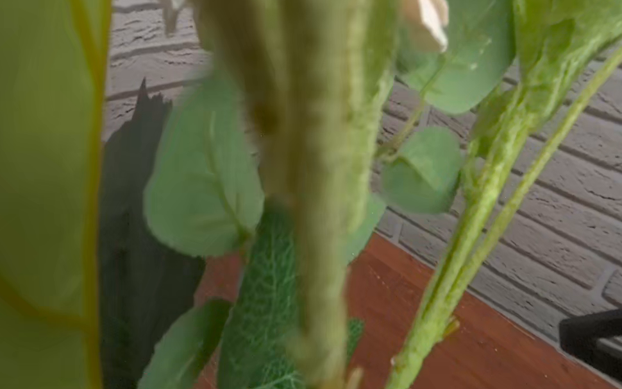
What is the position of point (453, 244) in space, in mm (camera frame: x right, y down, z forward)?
(49, 16, 146)

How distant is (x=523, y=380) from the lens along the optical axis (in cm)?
45.4

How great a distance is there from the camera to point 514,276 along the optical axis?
0.563 m

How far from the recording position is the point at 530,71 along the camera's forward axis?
0.121 meters

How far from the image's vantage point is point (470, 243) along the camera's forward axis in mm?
144

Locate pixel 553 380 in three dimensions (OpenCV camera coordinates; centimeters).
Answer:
(26.9, 19.3, 45.8)

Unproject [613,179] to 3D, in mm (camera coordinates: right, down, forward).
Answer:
(326, -15, 446)

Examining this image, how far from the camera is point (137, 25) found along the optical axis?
1.696 ft

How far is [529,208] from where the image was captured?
0.520m

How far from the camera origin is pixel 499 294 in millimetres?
588

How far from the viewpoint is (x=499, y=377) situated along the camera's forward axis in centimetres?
45.5

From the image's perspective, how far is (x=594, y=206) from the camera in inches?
18.41
